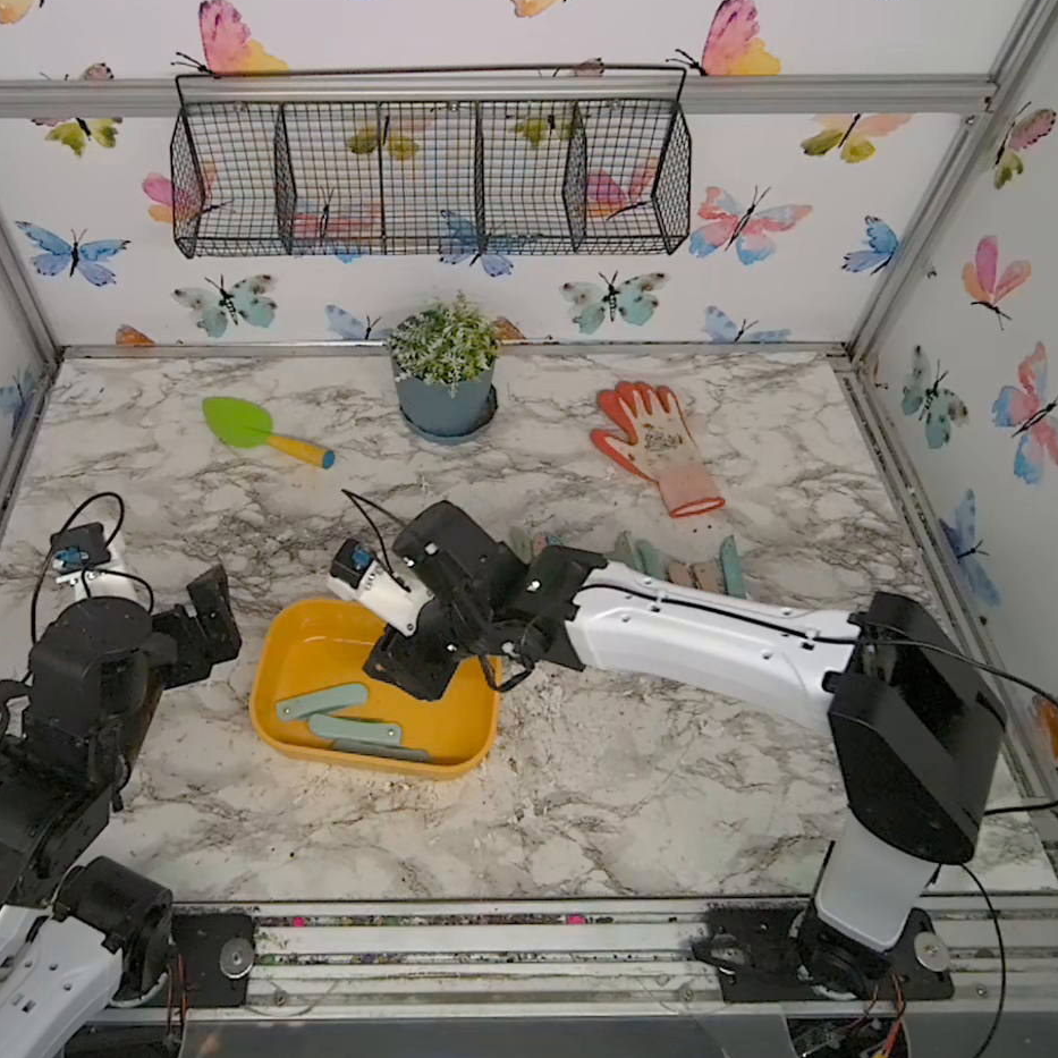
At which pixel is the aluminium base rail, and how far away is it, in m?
(566, 957), 0.765 m
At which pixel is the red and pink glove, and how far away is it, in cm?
(665, 450), 110.3 cm
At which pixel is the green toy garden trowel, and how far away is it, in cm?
(235, 420), 115.8 cm
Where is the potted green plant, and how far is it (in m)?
(448, 352), 1.014 m
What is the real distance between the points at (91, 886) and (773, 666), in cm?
53.6
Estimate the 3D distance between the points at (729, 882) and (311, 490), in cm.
61.7
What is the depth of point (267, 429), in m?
1.14
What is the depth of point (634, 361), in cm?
123.0
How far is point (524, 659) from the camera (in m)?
0.62
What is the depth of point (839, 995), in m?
0.72
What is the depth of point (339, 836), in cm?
82.3
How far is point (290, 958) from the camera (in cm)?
76.3
